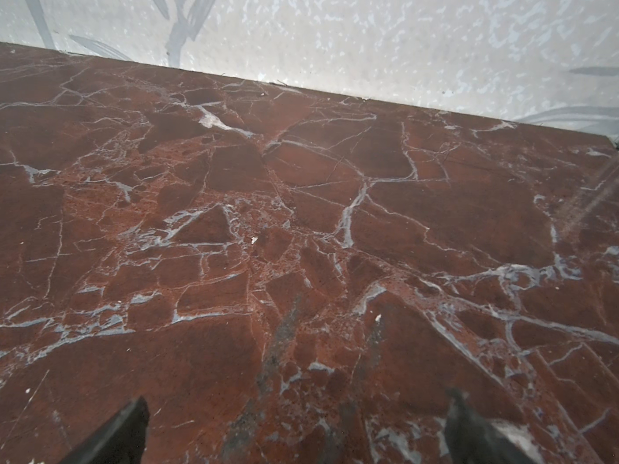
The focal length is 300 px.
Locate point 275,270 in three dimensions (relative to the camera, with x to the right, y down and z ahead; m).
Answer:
(-0.025, 0.026, 0.209)

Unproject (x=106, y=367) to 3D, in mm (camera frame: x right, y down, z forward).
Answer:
(-114, 71, 158)

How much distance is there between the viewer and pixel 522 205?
0.28m

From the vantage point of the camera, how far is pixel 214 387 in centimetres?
15.7

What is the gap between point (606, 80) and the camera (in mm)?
366

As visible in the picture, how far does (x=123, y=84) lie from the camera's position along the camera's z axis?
0.36m

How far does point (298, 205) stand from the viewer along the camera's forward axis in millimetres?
251

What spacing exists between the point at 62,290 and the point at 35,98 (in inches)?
10.63

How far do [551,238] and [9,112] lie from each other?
53.2 cm

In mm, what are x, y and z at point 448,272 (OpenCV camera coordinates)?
(99, 28, 221)

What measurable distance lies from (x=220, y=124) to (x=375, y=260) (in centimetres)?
21.6

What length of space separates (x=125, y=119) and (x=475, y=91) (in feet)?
1.36

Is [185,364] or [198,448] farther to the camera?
[185,364]

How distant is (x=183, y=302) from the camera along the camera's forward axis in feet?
0.61

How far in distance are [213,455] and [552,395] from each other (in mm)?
187

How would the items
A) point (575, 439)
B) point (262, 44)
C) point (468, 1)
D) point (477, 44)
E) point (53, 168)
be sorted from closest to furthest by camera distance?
point (575, 439), point (53, 168), point (468, 1), point (477, 44), point (262, 44)

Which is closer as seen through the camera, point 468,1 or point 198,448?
point 198,448

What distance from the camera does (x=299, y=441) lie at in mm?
146

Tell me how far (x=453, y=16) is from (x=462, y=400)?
0.37m

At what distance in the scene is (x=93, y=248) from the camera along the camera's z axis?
20.6cm

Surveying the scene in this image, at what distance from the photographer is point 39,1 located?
40.6 cm

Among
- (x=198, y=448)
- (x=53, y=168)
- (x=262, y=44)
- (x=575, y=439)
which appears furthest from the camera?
(x=262, y=44)

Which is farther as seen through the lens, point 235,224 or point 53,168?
point 53,168
